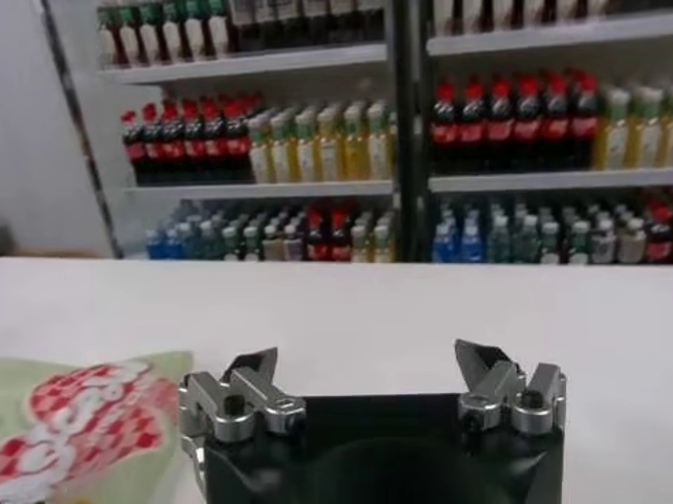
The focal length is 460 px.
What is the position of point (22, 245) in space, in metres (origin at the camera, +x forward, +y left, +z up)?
(2.595, 1.746, 0.034)

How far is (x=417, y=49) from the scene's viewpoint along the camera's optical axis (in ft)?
3.58

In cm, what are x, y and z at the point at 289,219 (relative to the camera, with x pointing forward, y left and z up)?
(155.9, 15.6, 10.9)

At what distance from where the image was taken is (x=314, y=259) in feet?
4.70

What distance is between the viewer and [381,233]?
4.466 ft

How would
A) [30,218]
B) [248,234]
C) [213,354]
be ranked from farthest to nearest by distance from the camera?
1. [30,218]
2. [248,234]
3. [213,354]

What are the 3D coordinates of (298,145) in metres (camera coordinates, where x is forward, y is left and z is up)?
(1.368, 0.113, 0.317)

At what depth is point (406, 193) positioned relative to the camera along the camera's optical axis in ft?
3.99

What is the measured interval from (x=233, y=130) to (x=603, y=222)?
109.0 cm

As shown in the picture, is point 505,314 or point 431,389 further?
point 505,314

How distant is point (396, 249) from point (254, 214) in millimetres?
545

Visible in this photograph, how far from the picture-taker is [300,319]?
516 millimetres

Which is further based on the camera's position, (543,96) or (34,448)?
(543,96)

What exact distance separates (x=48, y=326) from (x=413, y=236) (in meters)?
0.93

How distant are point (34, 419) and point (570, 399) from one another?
0.46 m

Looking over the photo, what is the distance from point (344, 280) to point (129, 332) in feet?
0.86

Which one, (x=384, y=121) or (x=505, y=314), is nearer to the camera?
(x=505, y=314)

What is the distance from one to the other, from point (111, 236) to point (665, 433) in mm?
1547

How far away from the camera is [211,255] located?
5.050 ft

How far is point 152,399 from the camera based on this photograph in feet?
1.30

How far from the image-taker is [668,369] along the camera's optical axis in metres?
0.38

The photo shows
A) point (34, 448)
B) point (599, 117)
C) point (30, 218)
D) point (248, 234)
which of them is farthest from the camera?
point (30, 218)

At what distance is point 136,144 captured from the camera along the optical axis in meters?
1.47
